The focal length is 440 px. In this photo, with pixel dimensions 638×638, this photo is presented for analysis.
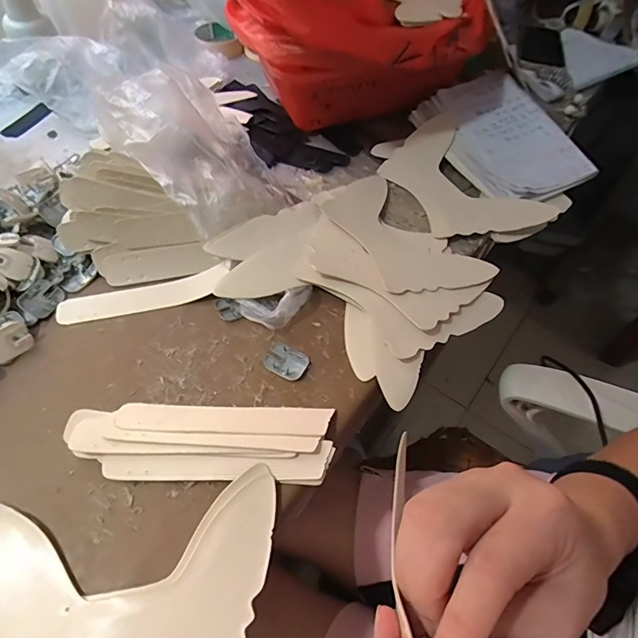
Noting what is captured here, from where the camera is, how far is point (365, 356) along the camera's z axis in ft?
1.38

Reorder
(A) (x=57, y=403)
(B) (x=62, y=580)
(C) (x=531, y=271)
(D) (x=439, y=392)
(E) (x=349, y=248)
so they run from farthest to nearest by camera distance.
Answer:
(C) (x=531, y=271), (D) (x=439, y=392), (E) (x=349, y=248), (A) (x=57, y=403), (B) (x=62, y=580)

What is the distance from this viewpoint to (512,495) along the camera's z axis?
19.5cm

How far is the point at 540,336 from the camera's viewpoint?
1.30m

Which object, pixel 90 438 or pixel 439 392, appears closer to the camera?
pixel 90 438

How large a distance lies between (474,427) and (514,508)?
1.05m

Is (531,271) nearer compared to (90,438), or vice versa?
(90,438)

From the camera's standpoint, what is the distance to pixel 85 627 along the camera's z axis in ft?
0.98

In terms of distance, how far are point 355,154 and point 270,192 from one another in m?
0.18

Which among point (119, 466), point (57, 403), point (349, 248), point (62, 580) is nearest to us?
point (62, 580)

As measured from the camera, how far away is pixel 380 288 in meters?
0.45

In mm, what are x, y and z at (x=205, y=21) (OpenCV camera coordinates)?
(-201, -527, 777)

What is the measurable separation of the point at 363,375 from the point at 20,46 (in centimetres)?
68.8

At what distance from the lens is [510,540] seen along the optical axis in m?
0.18

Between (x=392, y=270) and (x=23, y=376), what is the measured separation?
0.37m

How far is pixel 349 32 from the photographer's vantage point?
0.46m

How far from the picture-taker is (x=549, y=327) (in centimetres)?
130.8

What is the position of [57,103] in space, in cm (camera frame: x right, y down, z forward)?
(-37.0, -30.5, 62.0)

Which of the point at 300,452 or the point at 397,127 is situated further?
the point at 397,127

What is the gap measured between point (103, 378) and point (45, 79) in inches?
17.89

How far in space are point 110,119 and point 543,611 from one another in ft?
1.79

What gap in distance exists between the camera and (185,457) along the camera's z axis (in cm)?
36.1

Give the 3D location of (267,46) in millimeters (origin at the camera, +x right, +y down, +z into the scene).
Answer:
(-59, -311, 502)
